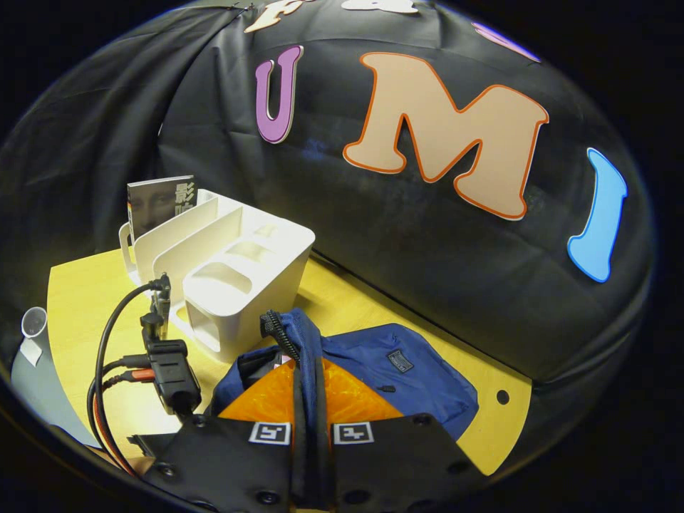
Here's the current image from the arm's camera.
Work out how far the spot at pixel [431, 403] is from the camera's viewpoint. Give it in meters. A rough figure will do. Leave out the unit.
0.27

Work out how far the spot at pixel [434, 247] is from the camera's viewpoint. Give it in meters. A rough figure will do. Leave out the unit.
0.45

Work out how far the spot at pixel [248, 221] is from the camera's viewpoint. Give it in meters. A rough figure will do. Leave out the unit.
0.48

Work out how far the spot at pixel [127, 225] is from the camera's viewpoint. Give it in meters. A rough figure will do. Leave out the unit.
0.34

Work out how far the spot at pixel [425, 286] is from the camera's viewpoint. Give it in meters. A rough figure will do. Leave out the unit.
0.51

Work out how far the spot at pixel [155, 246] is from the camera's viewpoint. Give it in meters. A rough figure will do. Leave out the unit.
0.34

